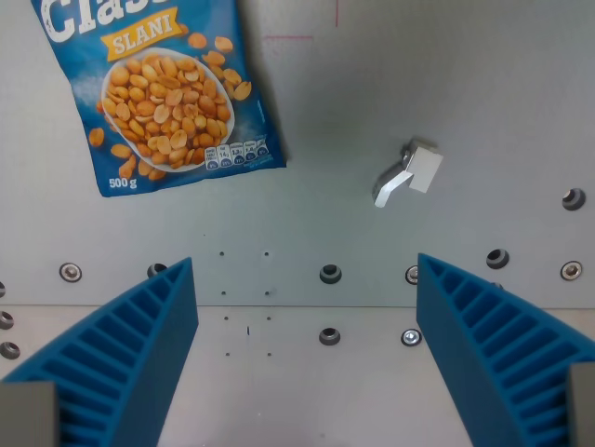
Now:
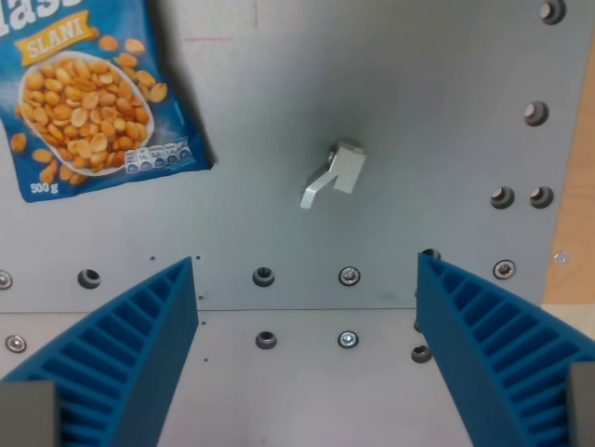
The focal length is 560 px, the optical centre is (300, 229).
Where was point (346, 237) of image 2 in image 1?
[415, 235]
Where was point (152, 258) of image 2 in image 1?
[222, 253]
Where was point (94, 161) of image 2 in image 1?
[173, 157]
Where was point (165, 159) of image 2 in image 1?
[244, 156]
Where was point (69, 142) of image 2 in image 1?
[149, 139]
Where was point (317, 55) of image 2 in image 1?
[397, 53]
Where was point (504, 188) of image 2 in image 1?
[574, 190]
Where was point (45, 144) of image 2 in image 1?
[123, 140]
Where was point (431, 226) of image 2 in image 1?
[502, 226]
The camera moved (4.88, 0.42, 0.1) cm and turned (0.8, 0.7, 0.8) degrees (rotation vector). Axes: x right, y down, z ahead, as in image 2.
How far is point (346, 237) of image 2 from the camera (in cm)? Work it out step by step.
Match in image 1: (415, 235)
Lens distortion: small
Corrected for the turn = (415, 235) rotated by (-0.8, -0.7, -0.8) degrees = (408, 241)
Parallax in x = 408 - 346 = 62 px
Pixels from centre = 408 - 300 = 108 px
Depth = (focal length * move right - pixels from centre * move ahead) / parallax = (560 * 4.88 - 108 * 0.1) / 62 = (2732.8 - 10.8) / 62 = 2722 / 62 = 43.9 cm
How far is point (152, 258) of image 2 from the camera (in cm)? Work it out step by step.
Match in image 1: (222, 253)
Lens distortion: small
Corrected for the turn = (222, 253) rotated by (-0.8, -0.7, -0.8) degrees = (215, 262)
Parallax in x = 215 - 152 = 63 px
Pixels from centre = 215 - 300 = -85 px
Depth = (focal length * move right - pixels from centre * move ahead) / parallax = (560 * 4.88 - (-85) * 0.1) / 63 = (2732.8 - (-8.5)) / 63 = 2741.3 / 63 = 43.5 cm
